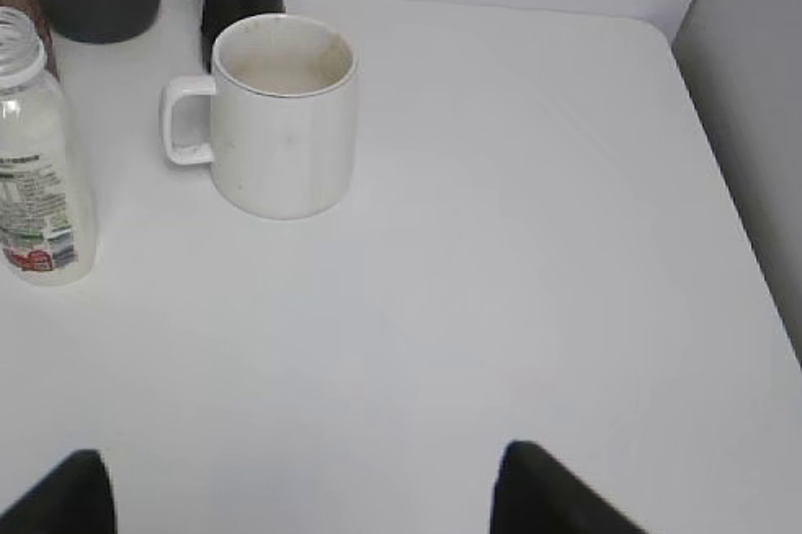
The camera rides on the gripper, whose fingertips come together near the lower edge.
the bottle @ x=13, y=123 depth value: 36.1 cm
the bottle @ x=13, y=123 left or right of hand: left
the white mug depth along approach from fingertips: 35.1 cm
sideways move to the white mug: 0.8 cm left
